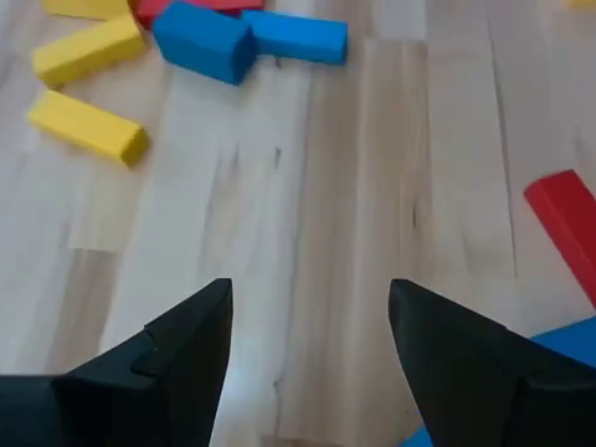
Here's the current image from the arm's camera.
Would a 11 inches advance of the TCP along its approach vector fall short of the blue block near column 205, row 39? Write 1 for yes and 0 for no.
0
Using the camera on the wrist, should the hand be nudged up or down to point right at the yellow block near column 90, row 128?
Up.
what correction lines the end effector up with the blue block near column 205, row 39? horizontal and vertical
2.2 inches left, then 3.2 inches up.
How far does the hand have to reach forward to get level with the yellow block near column 90, row 128?
6.3 inches.
